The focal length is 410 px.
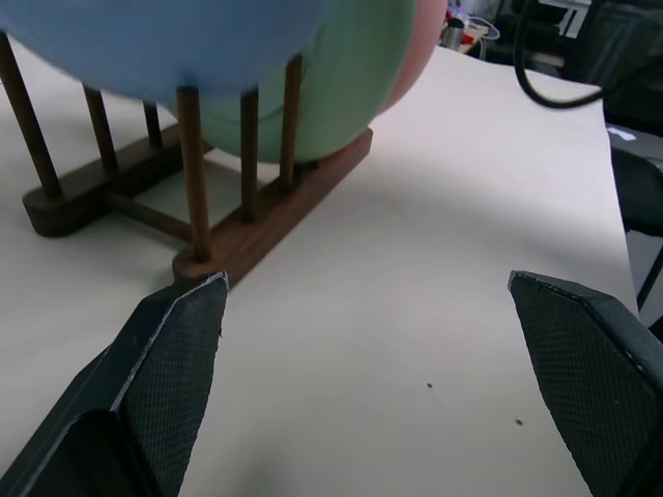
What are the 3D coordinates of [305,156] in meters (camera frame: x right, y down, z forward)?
(-0.017, -0.058, 0.252)

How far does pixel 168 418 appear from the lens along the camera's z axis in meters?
0.07

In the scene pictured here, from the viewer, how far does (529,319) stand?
9.4 cm

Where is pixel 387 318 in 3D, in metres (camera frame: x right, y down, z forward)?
(0.028, 0.034, 0.203)

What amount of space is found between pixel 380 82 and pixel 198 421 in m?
0.18

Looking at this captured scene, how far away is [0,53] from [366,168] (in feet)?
0.74

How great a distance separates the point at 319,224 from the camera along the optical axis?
0.26 meters

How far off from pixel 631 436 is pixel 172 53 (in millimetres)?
151

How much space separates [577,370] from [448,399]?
4.08 inches

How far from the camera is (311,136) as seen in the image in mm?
236

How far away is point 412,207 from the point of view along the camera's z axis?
28.5 cm

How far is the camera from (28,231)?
217 mm

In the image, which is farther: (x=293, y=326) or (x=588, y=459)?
(x=293, y=326)

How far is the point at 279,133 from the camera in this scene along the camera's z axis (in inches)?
9.31

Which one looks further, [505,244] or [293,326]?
[505,244]

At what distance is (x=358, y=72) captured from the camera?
0.20 m

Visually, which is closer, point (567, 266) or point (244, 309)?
point (244, 309)
